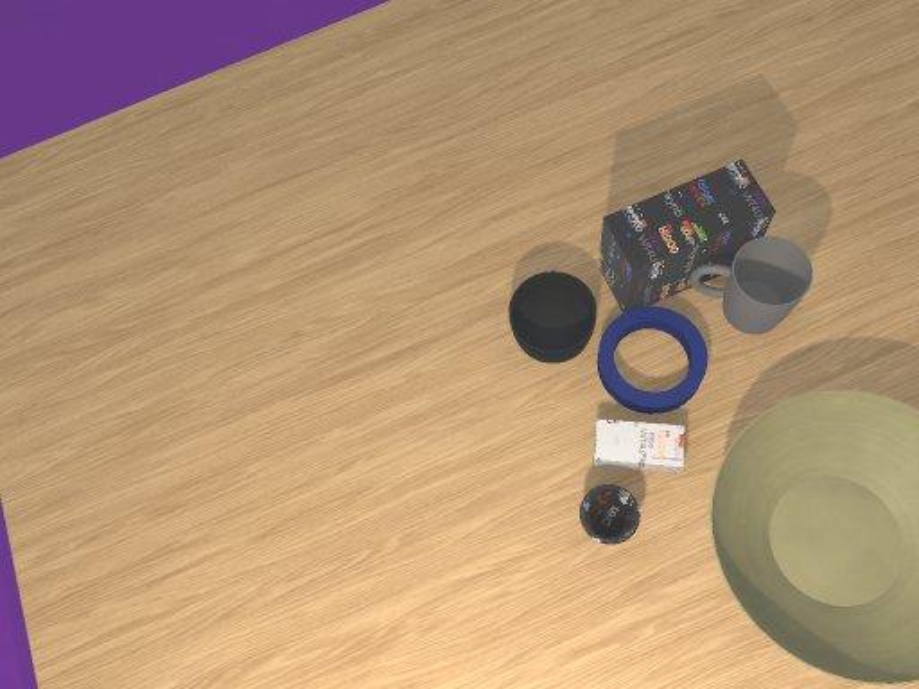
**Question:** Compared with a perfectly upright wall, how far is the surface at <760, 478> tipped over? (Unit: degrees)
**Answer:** 49 deg.

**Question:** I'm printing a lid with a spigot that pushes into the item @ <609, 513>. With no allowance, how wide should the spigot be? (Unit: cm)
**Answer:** 5.1 cm.

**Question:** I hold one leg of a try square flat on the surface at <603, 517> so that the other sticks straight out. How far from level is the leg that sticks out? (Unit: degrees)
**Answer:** 89 deg.

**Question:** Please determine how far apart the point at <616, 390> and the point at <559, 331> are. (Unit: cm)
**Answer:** 9.0 cm.

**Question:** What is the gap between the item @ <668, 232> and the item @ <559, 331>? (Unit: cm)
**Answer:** 2.9 cm.

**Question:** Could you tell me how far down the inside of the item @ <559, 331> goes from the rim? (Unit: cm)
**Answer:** 3.5 cm.

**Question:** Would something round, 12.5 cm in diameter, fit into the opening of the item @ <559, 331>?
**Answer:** Nope.

